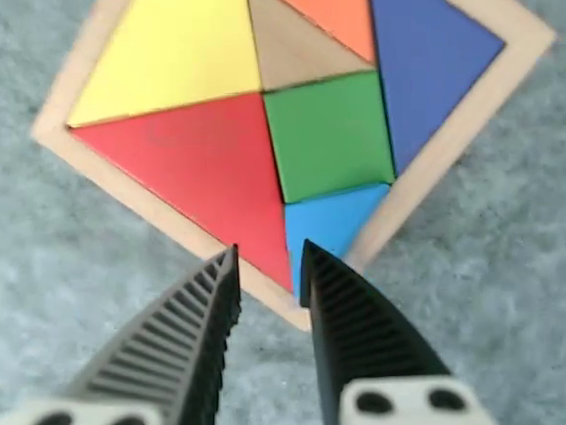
Judging from the image, how far is the spot at (227, 421) from the spot at (393, 380)?
[A] 4.6in [B] 2.6in [C] 1.5in
A

what is distance of the spot at (409, 113) to the camera
[A] 5.3in [B] 11.4in
A

Find the depth of the spot at (400, 31).
[A] 5.1in [B] 1.3in [C] 2.6in
A

What is the distance between the spot at (409, 113) and the spot at (257, 259), measured point to point?
[A] 2.7in [B] 1.5in
A

